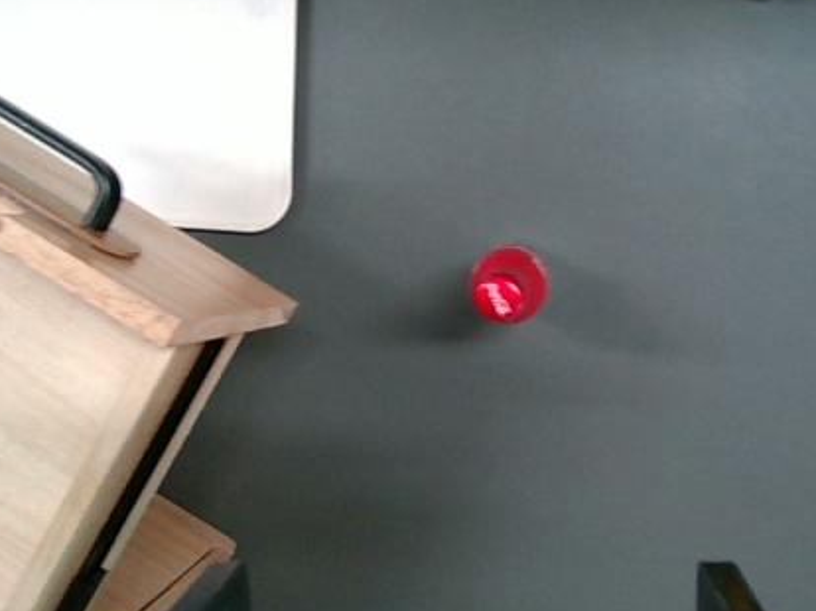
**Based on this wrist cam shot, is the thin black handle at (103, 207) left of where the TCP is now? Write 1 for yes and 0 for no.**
1

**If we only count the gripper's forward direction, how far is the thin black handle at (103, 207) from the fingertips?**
approx. 222 millimeters

